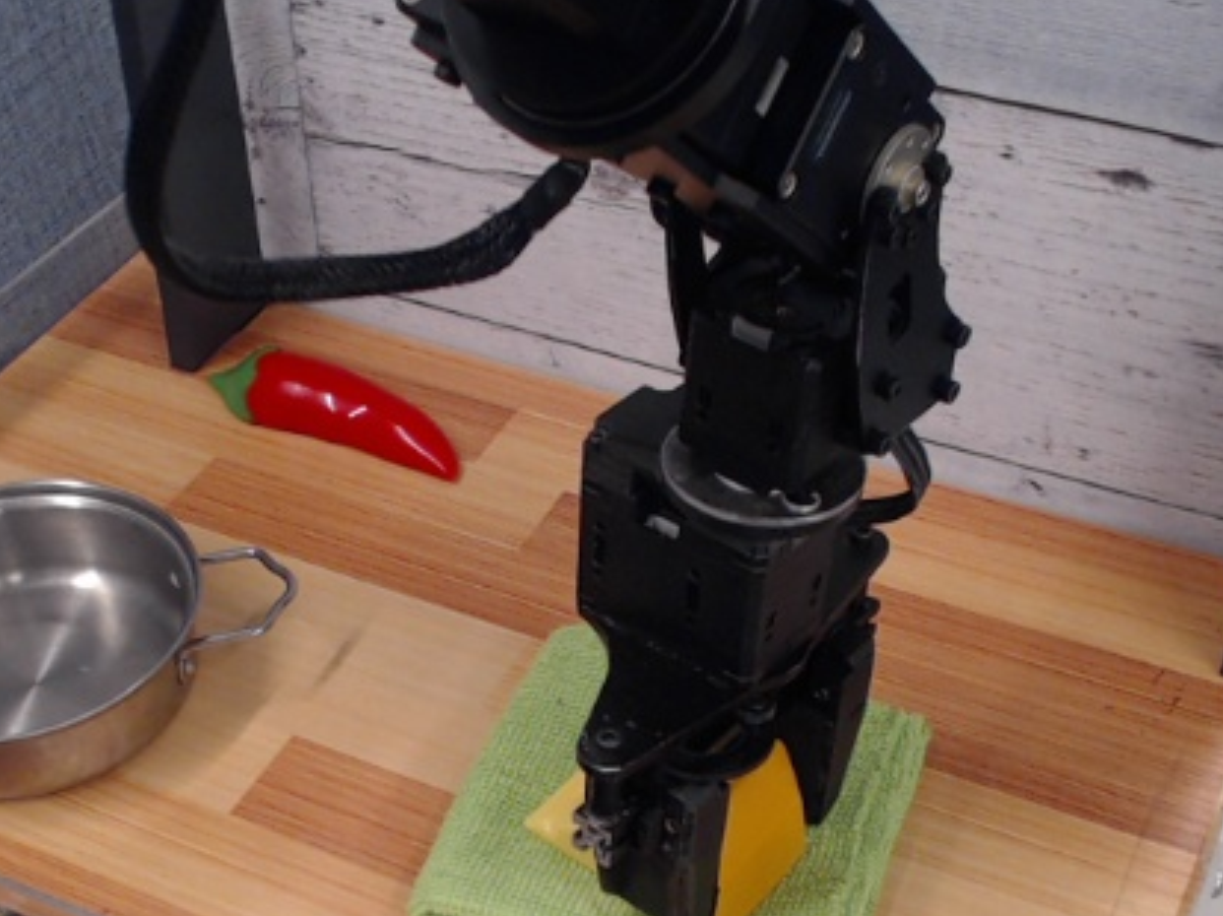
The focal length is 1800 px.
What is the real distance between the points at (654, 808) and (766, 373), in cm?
9.3
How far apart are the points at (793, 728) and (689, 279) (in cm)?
12.4
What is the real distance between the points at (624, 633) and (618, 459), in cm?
4.0
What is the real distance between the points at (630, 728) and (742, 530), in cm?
4.6
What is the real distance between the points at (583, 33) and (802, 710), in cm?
22.3
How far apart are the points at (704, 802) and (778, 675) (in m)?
0.031
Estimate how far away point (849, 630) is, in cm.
40.5
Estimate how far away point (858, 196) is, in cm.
29.5
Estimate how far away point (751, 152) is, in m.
0.278
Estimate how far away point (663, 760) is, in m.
0.366
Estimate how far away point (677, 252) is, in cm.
33.1
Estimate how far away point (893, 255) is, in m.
0.307
